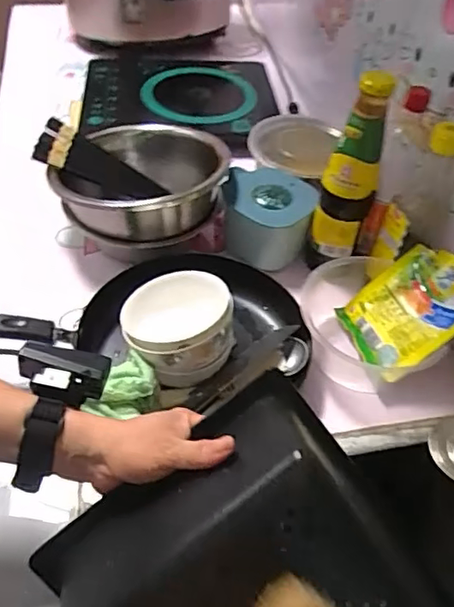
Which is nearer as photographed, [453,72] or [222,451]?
[222,451]

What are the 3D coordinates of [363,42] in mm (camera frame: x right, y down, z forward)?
(189, -362, 763)

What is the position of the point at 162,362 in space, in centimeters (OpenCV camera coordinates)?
(-6.4, 5.8, 55.5)

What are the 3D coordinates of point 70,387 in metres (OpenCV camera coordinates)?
(-0.120, 0.065, 0.431)

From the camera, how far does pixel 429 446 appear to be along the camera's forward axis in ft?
1.944

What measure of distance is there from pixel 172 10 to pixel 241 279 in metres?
0.665

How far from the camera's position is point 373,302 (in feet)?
2.155

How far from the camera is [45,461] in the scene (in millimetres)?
411

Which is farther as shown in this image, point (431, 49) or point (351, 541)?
point (431, 49)

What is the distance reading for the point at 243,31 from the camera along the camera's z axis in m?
1.280

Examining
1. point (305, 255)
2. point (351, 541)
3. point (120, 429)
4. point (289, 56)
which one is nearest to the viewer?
point (351, 541)

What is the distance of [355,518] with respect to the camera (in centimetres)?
37.5

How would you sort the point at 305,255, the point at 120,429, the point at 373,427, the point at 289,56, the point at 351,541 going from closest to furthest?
the point at 351,541 → the point at 120,429 → the point at 373,427 → the point at 305,255 → the point at 289,56

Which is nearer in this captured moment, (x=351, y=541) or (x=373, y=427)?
(x=351, y=541)

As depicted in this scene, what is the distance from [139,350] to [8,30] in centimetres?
104.7

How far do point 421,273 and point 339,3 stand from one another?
494 mm

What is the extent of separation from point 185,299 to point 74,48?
79.6cm

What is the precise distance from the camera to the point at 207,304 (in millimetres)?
612

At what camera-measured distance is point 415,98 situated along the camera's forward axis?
0.615 meters

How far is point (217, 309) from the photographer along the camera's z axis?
0.610 metres

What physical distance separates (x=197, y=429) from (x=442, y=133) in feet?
1.283

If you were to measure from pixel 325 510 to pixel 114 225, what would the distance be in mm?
420

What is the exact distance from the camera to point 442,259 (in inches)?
24.59
